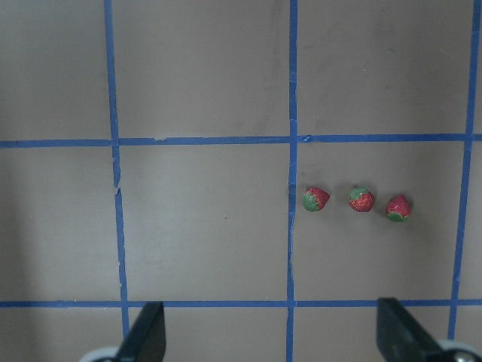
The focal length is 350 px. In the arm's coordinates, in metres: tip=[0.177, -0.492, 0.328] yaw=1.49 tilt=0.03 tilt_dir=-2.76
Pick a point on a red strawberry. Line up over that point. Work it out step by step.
Red strawberry: pixel (360, 197)
Where the gripper would land: (256, 204)
Gap right in the image: about 0.135 m
Gap up in the image: about 0.010 m
Image right, in the arm's axes = (cos(yaw), sin(yaw)) = (cos(1.49), sin(1.49)) = (0.081, 0.997)
Image up, in the arm's axes = (-sin(yaw), cos(yaw)) = (-0.997, 0.081)
Move = gap right * image right + gap up * image up = 0.135 * (0.081, 0.997) + 0.010 * (-0.997, 0.081) = (0.001, 0.135) m
New position = tip + move = (0.177, -0.492) + (0.001, 0.135) = (0.178, -0.357) m
Length of the move = sqrt(0.001^2 + 0.135^2) = 0.135 m
Lined up already (within 0.02 m)? 0.135 >= 0.02, so no
